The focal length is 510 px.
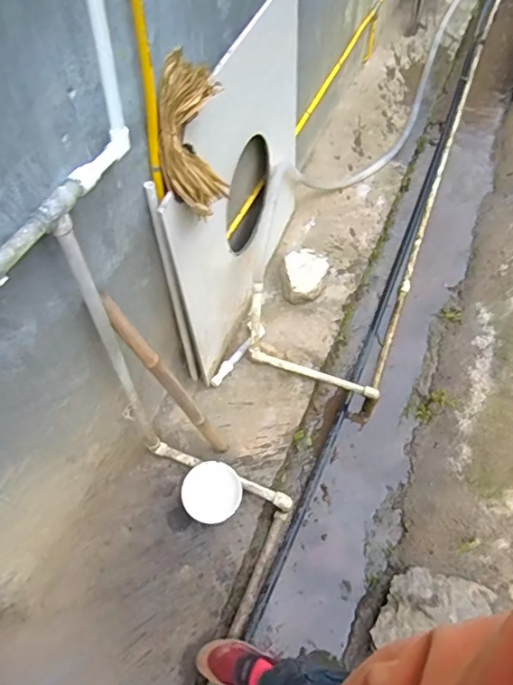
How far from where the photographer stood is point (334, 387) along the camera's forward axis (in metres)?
1.695

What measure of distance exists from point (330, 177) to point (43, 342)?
166.8 centimetres

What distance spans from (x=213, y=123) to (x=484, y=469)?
132.6 centimetres

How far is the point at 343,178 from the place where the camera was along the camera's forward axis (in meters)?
2.247

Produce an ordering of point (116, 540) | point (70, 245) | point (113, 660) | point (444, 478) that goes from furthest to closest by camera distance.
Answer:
point (444, 478)
point (116, 540)
point (113, 660)
point (70, 245)

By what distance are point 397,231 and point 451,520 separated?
1.194 m

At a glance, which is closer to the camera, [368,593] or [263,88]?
[368,593]

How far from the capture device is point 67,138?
2.462 feet

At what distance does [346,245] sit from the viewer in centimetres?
201.6

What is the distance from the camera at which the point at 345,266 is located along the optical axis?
6.391 feet

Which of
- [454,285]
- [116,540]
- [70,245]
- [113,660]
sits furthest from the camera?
[454,285]

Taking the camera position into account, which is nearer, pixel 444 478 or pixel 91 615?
pixel 91 615

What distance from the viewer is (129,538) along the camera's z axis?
1.377m

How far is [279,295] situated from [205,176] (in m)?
0.869

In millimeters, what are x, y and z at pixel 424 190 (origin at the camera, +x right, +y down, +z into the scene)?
(764, -694, 2336)

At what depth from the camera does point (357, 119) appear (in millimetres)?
2510

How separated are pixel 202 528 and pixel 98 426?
1.341ft

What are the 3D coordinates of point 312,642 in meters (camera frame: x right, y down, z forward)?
(0.143, 0.769, 1.316)

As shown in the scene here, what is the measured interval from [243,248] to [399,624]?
1.100 m

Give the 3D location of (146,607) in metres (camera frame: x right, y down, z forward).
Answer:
(-0.277, 0.670, 1.296)

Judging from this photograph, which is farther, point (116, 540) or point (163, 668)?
point (116, 540)

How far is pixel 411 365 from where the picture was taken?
70.43 inches

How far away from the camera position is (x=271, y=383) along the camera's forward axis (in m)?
1.636
